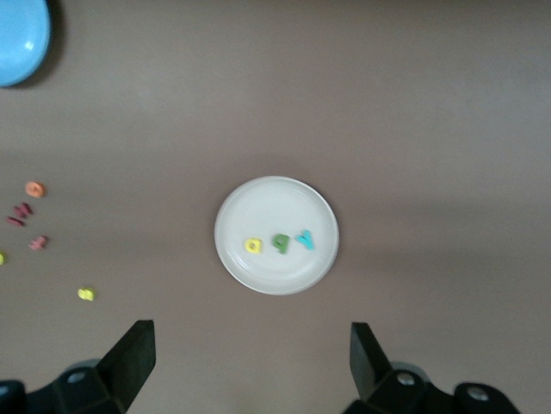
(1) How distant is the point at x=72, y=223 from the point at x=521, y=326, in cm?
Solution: Best guess: 80 centimeters.
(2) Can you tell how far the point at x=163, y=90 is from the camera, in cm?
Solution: Somewhere near 53 centimeters.
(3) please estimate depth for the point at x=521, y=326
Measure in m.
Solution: Looks like 0.57 meters.
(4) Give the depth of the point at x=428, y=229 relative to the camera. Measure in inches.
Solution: Around 21 inches.
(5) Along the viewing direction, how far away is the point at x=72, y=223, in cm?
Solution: Close to 59 centimeters.
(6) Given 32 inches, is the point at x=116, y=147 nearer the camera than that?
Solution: yes
